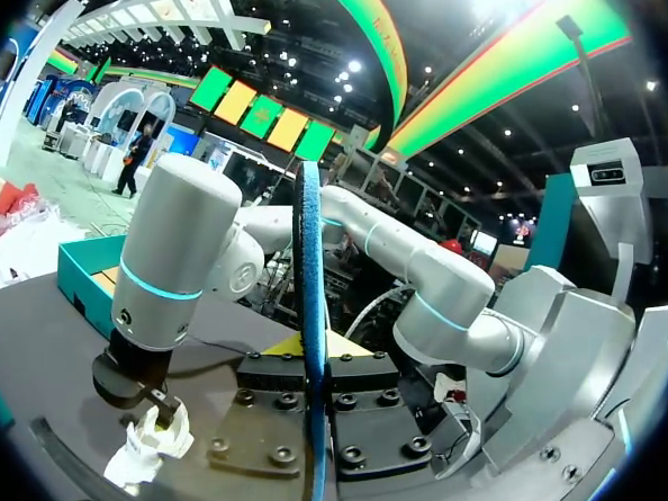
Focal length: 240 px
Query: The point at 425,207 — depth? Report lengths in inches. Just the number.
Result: 97.2
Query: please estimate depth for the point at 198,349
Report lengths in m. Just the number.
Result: 0.581
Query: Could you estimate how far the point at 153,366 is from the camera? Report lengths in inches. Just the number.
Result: 7.3
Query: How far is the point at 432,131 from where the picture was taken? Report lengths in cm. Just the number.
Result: 486.1
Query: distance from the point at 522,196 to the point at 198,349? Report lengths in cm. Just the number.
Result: 839.1
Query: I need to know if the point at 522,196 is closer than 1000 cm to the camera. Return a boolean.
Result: True
